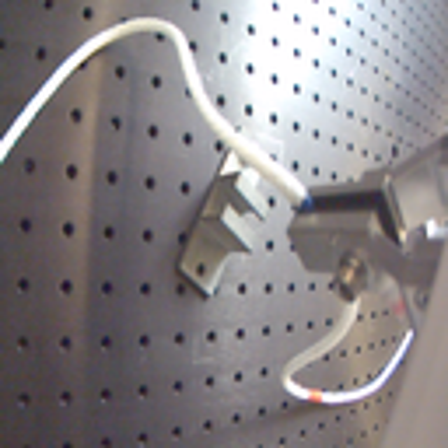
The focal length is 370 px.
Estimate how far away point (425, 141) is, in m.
0.437
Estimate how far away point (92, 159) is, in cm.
20.3
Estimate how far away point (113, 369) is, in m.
0.209
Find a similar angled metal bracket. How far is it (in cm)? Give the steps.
Location: (222, 229)
Edge pixels: (201, 217), (252, 240)
Apparent span = sqrt((252 - 201)**2 + (240 - 217)**2) = 56 px
Physical span ~ 3.4 cm
Distance from the camera = focal length * physical span / apparent span = 370 * 3.4 / 56 = 22.5 cm
